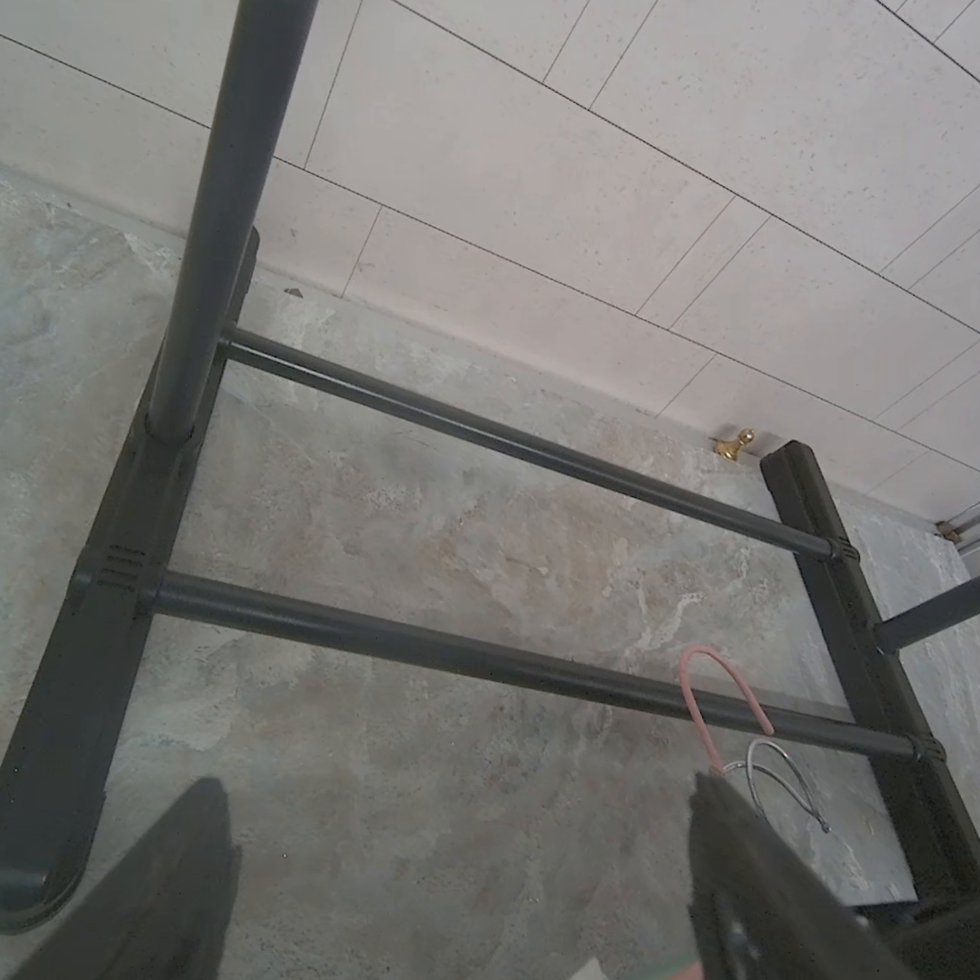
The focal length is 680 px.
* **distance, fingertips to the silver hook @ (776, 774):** 18 inches.
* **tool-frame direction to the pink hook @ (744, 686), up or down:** Down.
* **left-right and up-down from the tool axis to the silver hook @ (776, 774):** Right 8 inches, then down 12 inches.
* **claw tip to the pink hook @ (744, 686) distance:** 16 inches.
